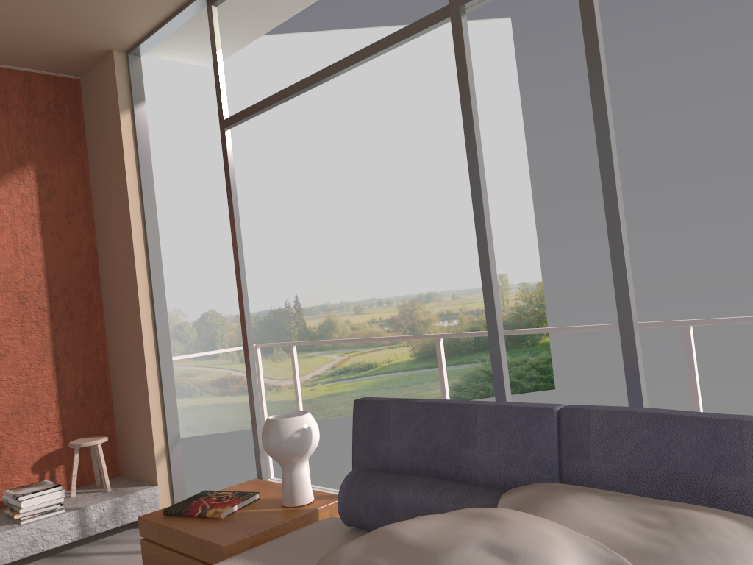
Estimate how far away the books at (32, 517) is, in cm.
390.6
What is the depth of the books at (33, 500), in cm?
390.8
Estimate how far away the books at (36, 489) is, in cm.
391.3
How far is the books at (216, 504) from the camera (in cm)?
259.6
